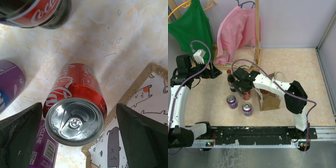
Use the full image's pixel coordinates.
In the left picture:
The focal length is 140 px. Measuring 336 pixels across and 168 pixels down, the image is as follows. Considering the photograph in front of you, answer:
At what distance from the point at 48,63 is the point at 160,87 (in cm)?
17.0

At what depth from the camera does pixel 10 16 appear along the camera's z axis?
6.4 centimetres

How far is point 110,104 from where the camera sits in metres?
0.251

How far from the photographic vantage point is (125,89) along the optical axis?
0.792ft

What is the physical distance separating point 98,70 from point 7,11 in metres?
0.177

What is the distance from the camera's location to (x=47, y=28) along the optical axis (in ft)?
0.655

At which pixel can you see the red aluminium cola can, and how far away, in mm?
(74, 101), 119 mm

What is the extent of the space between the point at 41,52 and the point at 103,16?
0.107 m

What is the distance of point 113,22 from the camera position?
202 millimetres

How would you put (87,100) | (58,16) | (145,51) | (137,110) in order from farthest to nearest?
1. (145,51)
2. (137,110)
3. (58,16)
4. (87,100)

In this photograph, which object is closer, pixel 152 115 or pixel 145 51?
pixel 152 115

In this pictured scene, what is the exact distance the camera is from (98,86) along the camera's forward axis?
0.528 feet

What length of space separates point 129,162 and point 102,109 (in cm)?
4.8

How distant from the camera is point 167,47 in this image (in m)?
0.218

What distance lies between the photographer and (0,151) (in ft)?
0.229

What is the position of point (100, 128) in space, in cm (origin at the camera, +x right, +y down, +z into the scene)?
(1.6, 4.3, 13.1)

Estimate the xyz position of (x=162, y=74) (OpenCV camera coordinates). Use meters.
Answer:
(0.114, -0.014, 0.197)

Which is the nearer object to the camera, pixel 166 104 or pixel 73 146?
pixel 73 146
